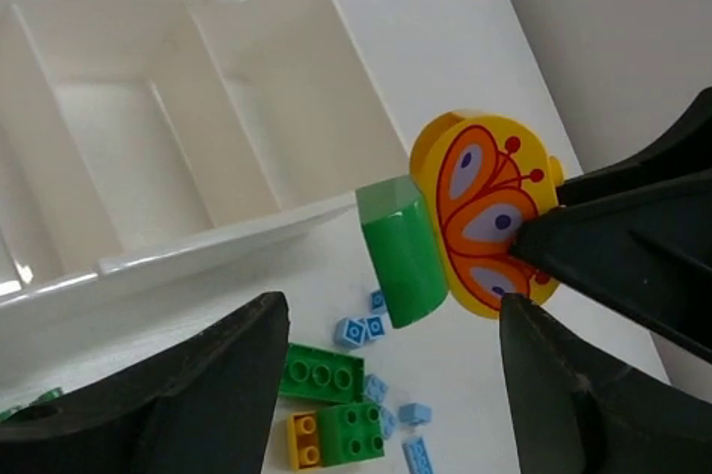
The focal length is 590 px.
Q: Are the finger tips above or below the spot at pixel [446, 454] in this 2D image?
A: In the 2D image, the finger tips are above the spot at pixel [446, 454].
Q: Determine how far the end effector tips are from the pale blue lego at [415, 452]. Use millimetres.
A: I estimate 281 millimeters.
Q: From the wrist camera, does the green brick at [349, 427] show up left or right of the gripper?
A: Hmm, left.
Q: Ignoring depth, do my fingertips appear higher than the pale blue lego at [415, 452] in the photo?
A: Yes.
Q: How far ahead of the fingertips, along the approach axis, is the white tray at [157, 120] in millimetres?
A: Still 199 millimeters.
